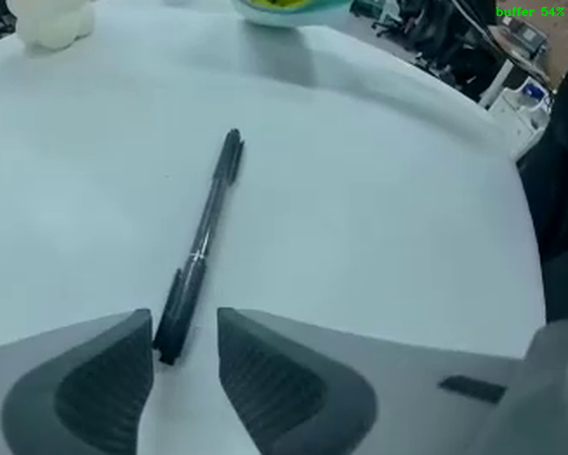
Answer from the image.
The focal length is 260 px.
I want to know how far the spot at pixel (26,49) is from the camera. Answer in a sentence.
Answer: The spot at pixel (26,49) lies at roughly 16.5 cm from the camera.
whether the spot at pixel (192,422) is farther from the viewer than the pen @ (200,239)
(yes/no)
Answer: no
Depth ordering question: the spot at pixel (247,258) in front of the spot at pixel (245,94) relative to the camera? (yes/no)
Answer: yes
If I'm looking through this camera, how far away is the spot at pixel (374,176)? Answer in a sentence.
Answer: The range from the camera to the spot at pixel (374,176) is 21.0 cm.
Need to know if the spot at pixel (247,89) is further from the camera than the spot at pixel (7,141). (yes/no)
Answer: yes
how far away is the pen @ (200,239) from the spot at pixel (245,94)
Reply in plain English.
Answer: Straight-line distance, the spot at pixel (245,94) to the pen @ (200,239): 15.3 cm.
